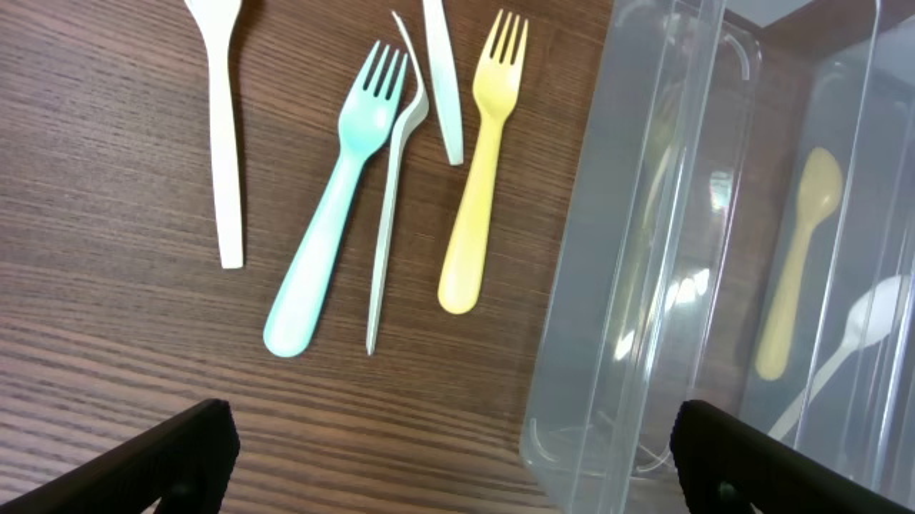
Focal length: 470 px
Estimate the distance from the fingertips to the yellow fork at (496, 80). Report lengths in centimeters. around 20.2 centimeters
The white utensil handle at (223, 147): left or right of the hand? left
From the jaws, how far left or right is the teal fork at (369, 107) in centimeters? 4.4 centimeters left
I need to line up with the yellow spoon at (821, 179). How far sideways in centimeters? 24.5 centimeters right
What advance is still needed to bring the fingertips level with the white utensil handle at (223, 147) in centimeters? around 14.5 centimeters
How far forward must the end effector still travel before its fingertips draw even with the yellow spoon at (821, 179) in centimeters? around 23.0 centimeters
How big a vertical shift, in the end effector's frame, aims the gripper at the teal fork at (369, 107) in centimeters? 3.8 centimeters up
